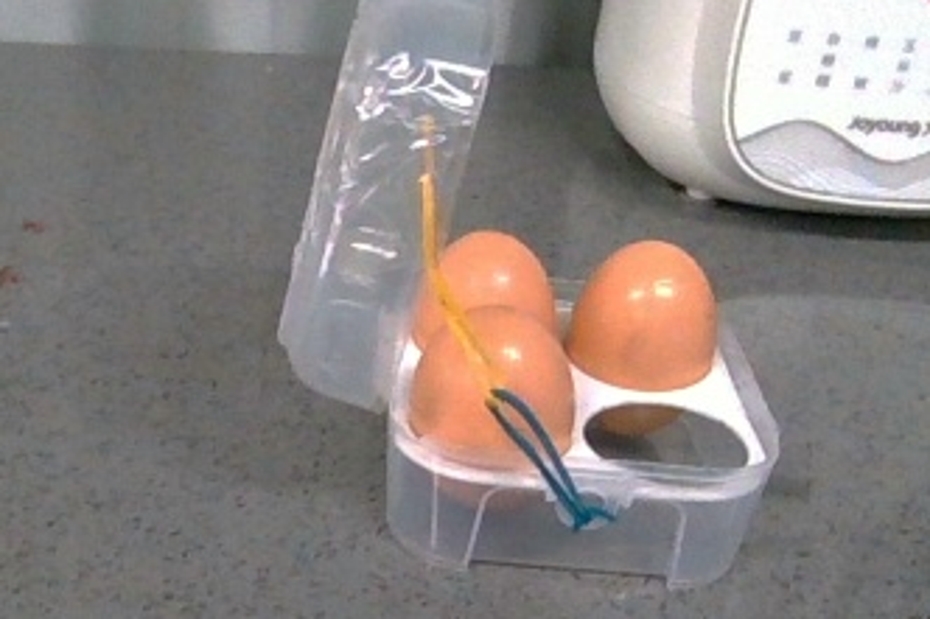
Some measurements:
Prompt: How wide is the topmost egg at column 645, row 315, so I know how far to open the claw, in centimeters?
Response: Around 3.8 centimeters across.

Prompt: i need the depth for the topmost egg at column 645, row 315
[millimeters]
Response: The depth is 298 millimeters.

